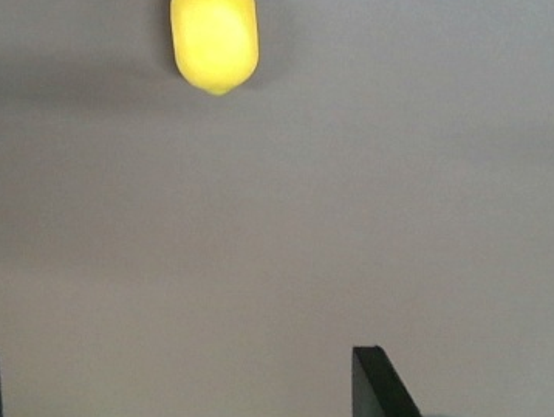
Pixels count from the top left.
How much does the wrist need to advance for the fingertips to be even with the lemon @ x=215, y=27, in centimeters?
The lemon @ x=215, y=27: 22.7 cm.
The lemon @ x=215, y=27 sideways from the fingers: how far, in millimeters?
Roughly 12 mm right.
